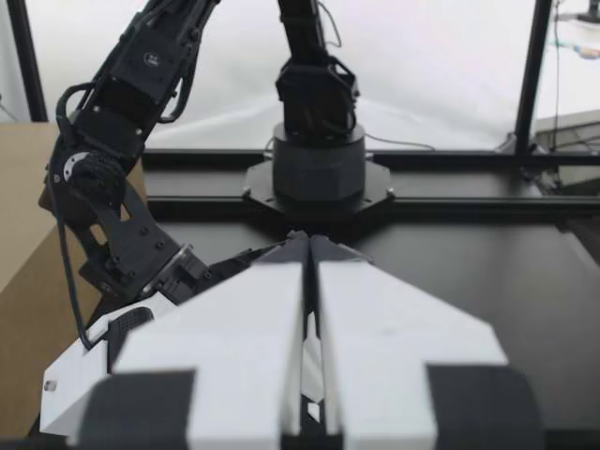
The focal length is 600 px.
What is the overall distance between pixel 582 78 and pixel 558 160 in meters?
0.47

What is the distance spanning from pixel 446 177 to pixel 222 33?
1.347ft

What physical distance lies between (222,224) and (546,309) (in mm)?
386

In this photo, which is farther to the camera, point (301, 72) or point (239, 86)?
point (239, 86)

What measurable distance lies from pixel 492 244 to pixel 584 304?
0.434ft

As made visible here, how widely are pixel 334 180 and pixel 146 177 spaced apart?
0.30m

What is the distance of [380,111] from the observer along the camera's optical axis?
1.00 m

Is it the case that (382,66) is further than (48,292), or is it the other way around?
(382,66)

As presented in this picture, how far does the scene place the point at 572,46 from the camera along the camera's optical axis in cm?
149.7

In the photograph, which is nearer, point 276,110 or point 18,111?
point 18,111

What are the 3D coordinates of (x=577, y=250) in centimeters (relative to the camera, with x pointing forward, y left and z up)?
(68.9, -29.8, -3.3)

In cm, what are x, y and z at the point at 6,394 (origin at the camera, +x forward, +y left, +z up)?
(42.2, 22.1, -12.2)

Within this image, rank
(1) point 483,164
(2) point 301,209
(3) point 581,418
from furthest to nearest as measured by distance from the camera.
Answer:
(1) point 483,164 > (2) point 301,209 > (3) point 581,418

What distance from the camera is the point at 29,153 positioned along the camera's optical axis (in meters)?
0.63

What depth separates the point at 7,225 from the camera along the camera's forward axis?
49.5 cm

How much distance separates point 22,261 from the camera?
1.471 ft

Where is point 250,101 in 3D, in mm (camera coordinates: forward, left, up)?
(1002, 113, 202)

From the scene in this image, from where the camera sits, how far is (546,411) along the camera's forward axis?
0.48 metres

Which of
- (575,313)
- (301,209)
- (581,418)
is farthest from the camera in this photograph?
(301,209)

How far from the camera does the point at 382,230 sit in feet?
2.40

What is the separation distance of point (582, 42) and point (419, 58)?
0.81m

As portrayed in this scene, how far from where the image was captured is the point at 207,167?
0.89 metres

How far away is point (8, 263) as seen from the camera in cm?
44.4
